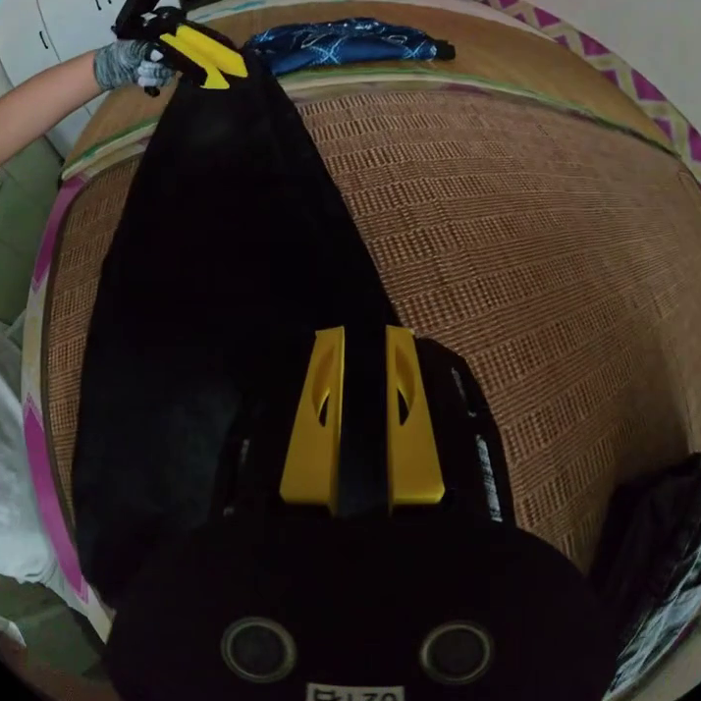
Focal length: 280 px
- Estimate the camera's range to the surface at [549, 158].
A) 381 mm
B) 103 mm
C) 198 mm
- A
- Estimate the camera's range to the surface at [202, 350].
A) 410 mm
B) 259 mm
- B
- Estimate the camera's range to the surface at [604, 379].
A) 539 mm
B) 1019 mm
C) 285 mm
D) 151 mm
- C
- Estimate the camera's range to the surface at [584, 348].
A) 175 mm
B) 294 mm
- B
- Estimate the camera's range to the surface at [365, 112].
A) 383 mm
B) 768 mm
- A
